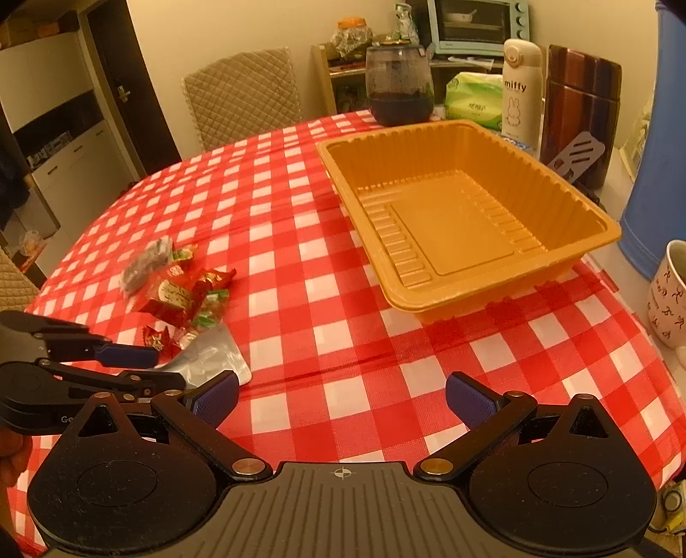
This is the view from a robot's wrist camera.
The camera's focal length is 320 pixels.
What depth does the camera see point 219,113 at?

1020 millimeters.

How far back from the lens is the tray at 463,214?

326 millimeters.

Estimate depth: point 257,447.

195 millimeters.

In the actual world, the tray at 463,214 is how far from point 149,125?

3260 millimeters.

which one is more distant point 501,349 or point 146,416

Point 501,349.

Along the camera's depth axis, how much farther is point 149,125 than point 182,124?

1169 millimeters.

